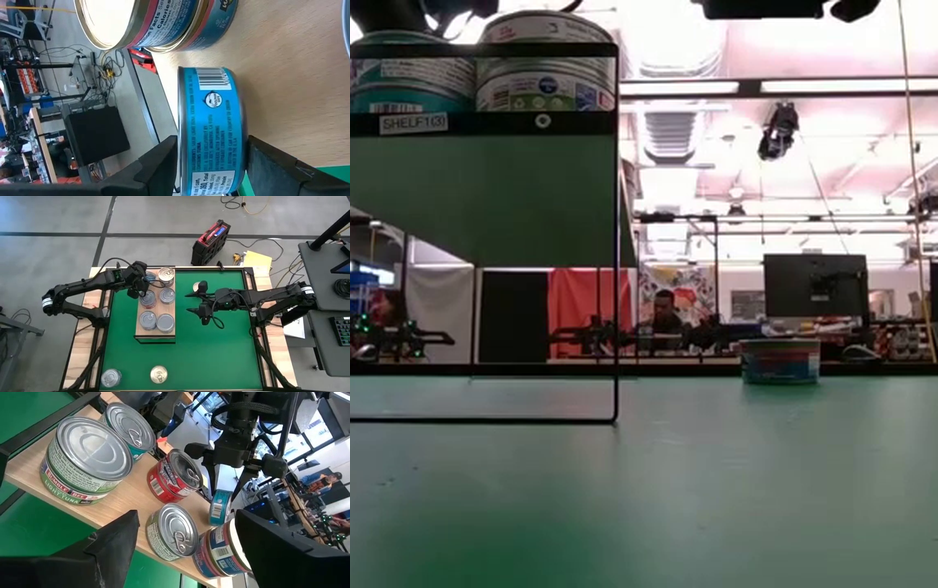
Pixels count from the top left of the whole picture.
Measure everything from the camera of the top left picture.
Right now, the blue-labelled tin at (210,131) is 19 millimeters from the gripper tips.
